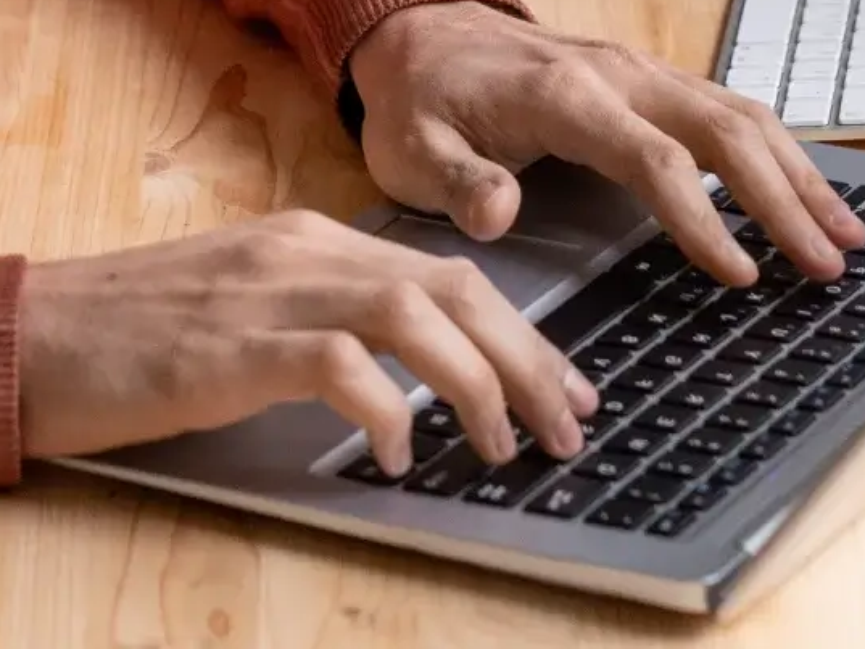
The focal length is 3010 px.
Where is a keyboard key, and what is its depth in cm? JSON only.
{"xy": [513, 479], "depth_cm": 82.4}
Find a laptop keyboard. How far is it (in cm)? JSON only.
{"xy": [717, 367], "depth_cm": 86.4}
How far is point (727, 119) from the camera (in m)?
0.943
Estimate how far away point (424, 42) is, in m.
1.007
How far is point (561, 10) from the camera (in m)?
1.095
